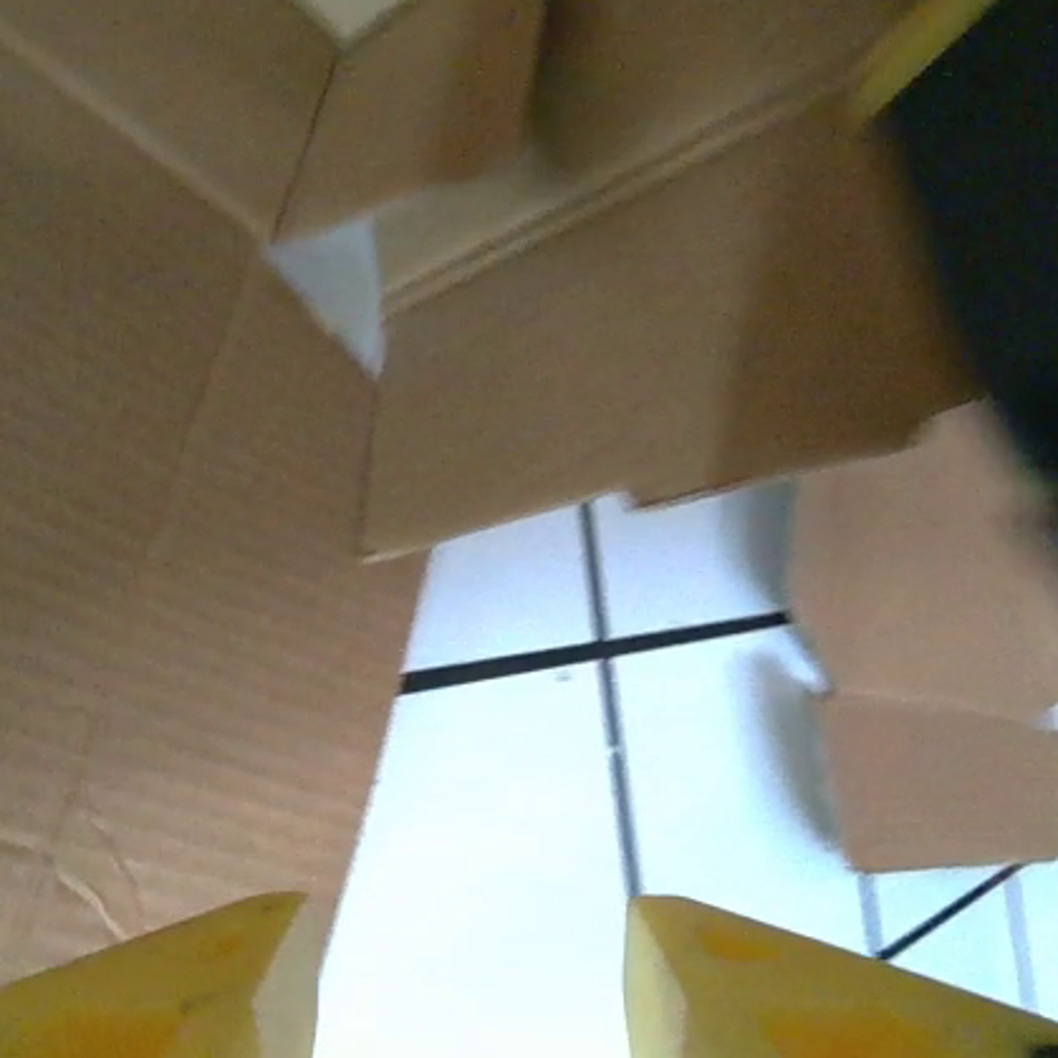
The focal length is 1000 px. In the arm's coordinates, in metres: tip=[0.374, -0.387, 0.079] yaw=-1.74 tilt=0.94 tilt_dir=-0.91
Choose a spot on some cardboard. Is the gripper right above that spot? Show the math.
Cardboard: at (29, 647)
Going straight down, the gripper lands at: (133, 876)
Error right in the image ≈ -0.017 m
Error up in the image ≈ 0.033 m
Image right, in the arm's axes = (cos(yaw), sin(yaw)) = (cos(-1.74), sin(-1.74)) = (-0.168, -0.986)
Image up, in the arm's axes = (-sin(yaw), cos(yaw)) = (0.986, -0.168)
Move = error right × image right + error up × image up = -0.017 × (-0.168, -0.986) + 0.033 × (0.986, -0.168) = (0.035, 0.011) m
Target = tip + move = (0.374, -0.387) + (0.035, 0.011) = (0.409, -0.376) m
Distance to move = √(0.035² + 0.011²) = 0.037 m
Lined up (within 0.02 m)? 0.037 ≥ 0.02, so no
